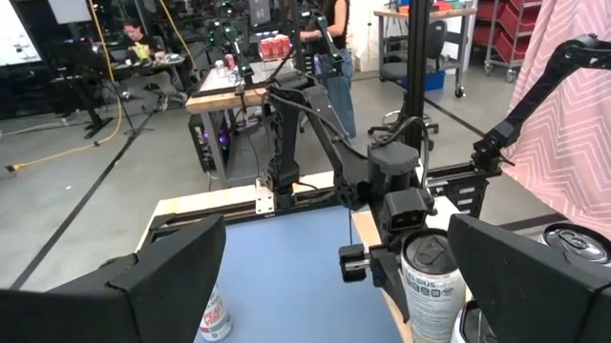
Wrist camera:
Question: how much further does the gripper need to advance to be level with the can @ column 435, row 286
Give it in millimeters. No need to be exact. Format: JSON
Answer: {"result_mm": 139}

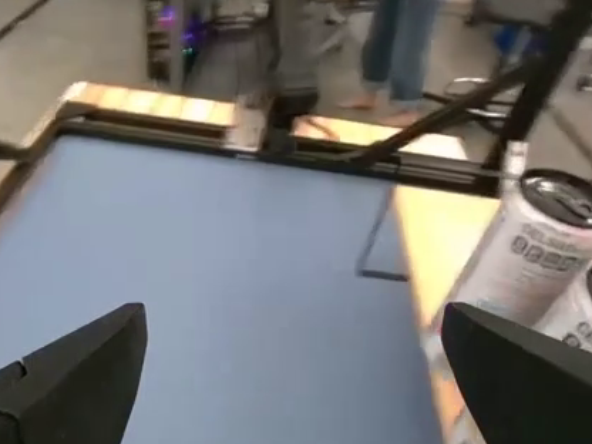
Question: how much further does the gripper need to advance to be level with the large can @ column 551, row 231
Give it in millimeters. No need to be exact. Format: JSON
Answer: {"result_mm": 140}

